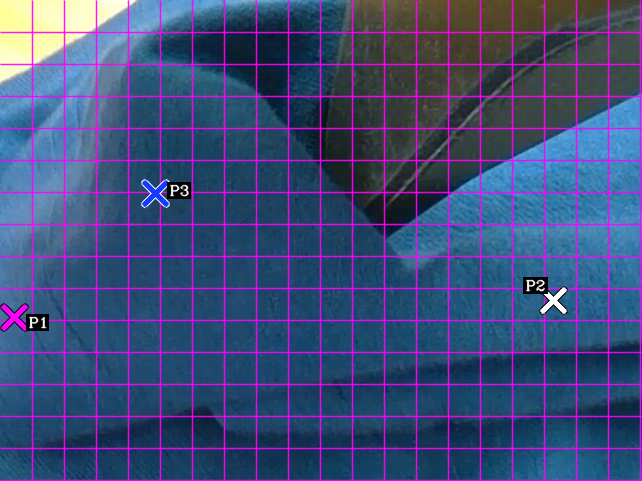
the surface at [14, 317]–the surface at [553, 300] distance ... 77mm.
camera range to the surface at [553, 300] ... 132mm.
